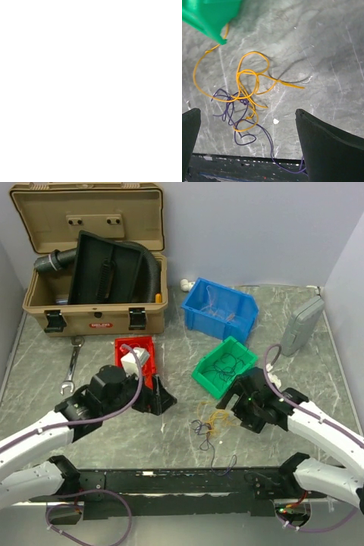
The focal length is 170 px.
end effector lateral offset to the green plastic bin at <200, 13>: 34 mm to the left
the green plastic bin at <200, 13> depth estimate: 120 mm
